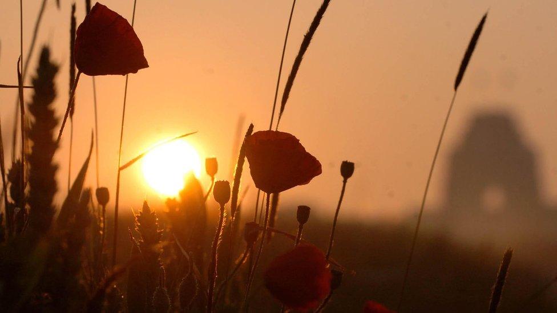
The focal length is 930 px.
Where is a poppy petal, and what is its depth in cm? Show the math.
Position in the image: (279, 161)
Opposite edges: (245, 146), (315, 176)
Apparent span = sqrt((315 - 245)**2 + (176 - 146)**2) = 76 px
Physical span ~ 6.0 cm
Depth = focal length * physical span / apparent span = 930 * 6.0 / 76 = 73.4 cm
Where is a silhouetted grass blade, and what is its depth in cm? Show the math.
Position in the image: (75, 191)
Opposite edges: (61, 225), (92, 131)
Apparent span = sqrt((92 - 61)**2 + (225 - 131)**2) = 99 px
Physical span ~ 7.9 cm
Depth = focal length * physical span / apparent span = 930 * 7.9 / 99 = 74.2 cm
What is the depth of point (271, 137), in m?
0.737
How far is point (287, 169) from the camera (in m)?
0.746
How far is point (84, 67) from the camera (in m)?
0.769
